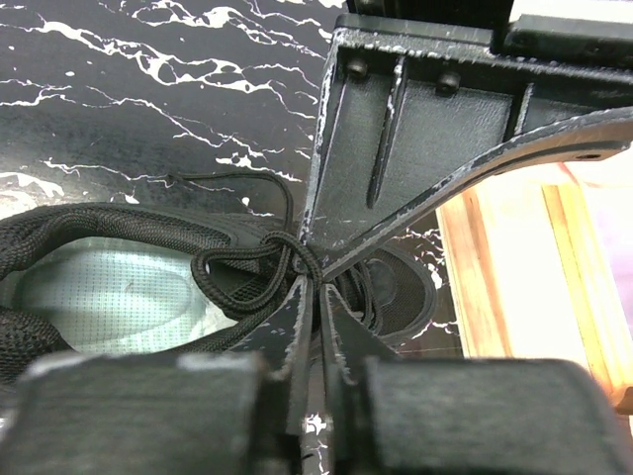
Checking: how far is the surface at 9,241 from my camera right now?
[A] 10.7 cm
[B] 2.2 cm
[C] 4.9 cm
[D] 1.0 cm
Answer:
[A] 10.7 cm
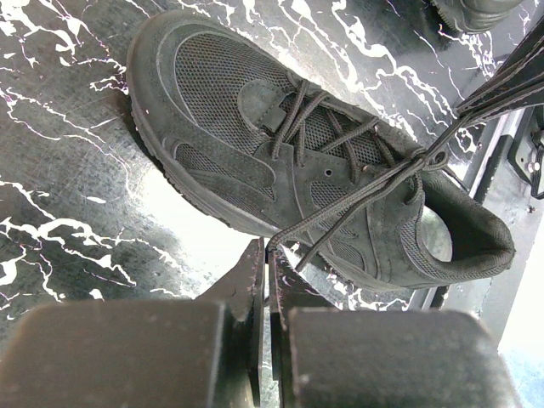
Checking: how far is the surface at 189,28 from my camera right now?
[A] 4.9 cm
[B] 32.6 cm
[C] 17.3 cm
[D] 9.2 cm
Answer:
[C] 17.3 cm
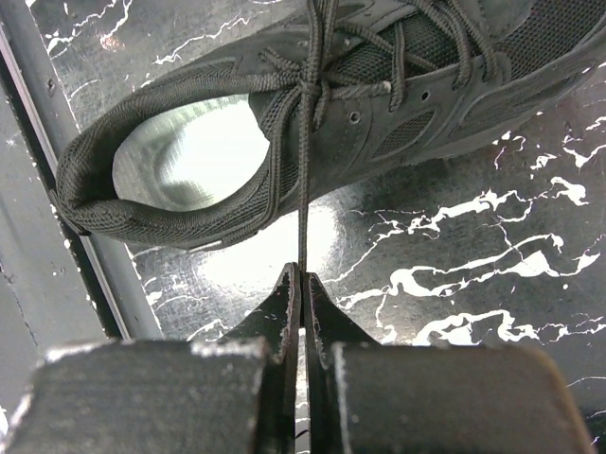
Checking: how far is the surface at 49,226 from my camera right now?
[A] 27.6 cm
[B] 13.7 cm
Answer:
[A] 27.6 cm
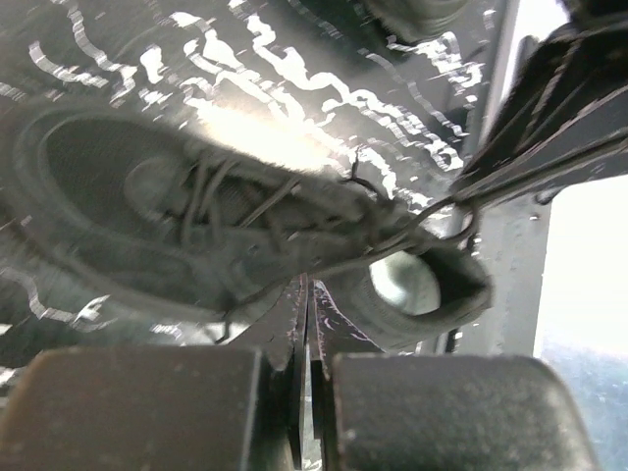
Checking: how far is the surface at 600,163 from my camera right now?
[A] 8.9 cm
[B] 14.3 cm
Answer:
[B] 14.3 cm
